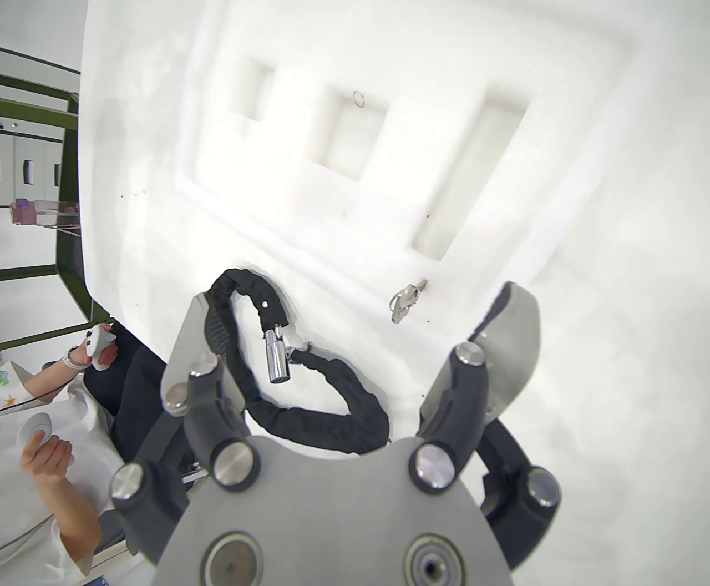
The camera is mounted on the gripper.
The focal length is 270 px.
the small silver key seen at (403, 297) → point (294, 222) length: 112 millimeters
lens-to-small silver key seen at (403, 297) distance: 145 millimeters
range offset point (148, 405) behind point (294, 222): 345 millimeters
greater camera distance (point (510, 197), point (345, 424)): Point (345, 424)
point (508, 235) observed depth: 145 millimeters
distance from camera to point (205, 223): 303 millimeters
